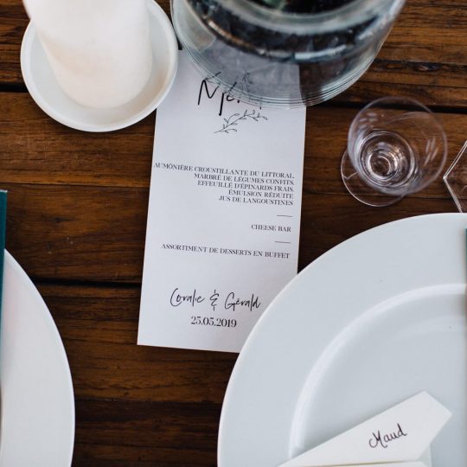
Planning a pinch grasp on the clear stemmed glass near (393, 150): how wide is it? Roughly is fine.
64 mm.
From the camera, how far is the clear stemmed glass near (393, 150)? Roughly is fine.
590 mm.
